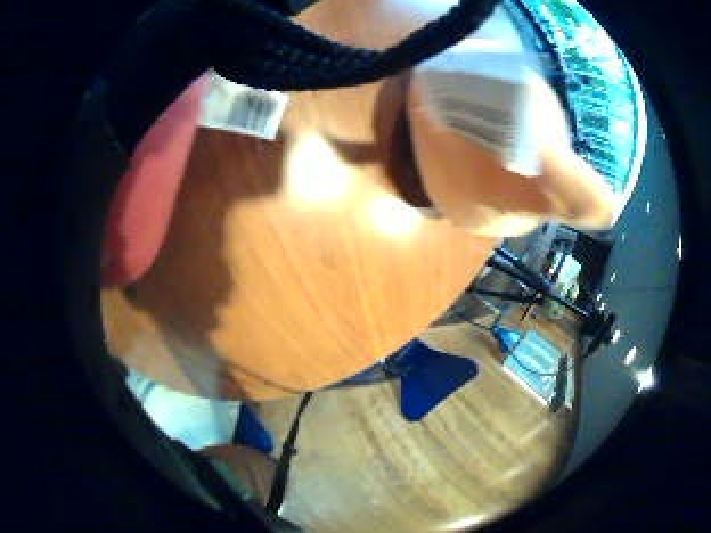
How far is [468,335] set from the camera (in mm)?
1766

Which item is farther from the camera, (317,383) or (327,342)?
(317,383)

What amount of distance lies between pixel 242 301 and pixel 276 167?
0.272 feet

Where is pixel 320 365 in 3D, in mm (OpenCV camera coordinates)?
(-37, 104, 165)

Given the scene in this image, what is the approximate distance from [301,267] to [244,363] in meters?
0.108

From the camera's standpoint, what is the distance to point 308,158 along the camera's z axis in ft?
0.250

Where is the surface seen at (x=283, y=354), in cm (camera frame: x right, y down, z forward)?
(-6.3, 7.7, 13.5)

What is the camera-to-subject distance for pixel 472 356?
4.577 ft

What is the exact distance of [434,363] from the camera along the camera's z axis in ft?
2.338

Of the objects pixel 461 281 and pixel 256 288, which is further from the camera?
pixel 461 281

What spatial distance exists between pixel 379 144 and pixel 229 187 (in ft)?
0.281

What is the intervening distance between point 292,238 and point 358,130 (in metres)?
0.071

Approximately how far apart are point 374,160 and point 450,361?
877mm

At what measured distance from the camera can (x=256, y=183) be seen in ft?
0.236

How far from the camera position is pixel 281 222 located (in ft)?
0.284

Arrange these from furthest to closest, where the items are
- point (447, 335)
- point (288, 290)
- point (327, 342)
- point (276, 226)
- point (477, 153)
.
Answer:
point (447, 335), point (327, 342), point (288, 290), point (276, 226), point (477, 153)

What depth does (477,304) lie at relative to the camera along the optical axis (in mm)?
2061

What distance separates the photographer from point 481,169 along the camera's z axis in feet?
0.205

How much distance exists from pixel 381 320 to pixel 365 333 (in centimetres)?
2.1

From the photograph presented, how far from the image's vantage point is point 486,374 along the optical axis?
1152 mm

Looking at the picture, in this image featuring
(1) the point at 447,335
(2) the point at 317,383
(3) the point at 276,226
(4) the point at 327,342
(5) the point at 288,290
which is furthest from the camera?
(1) the point at 447,335

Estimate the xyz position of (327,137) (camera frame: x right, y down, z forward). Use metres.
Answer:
(-0.015, -0.067, 0.074)

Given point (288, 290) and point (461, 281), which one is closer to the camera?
point (288, 290)
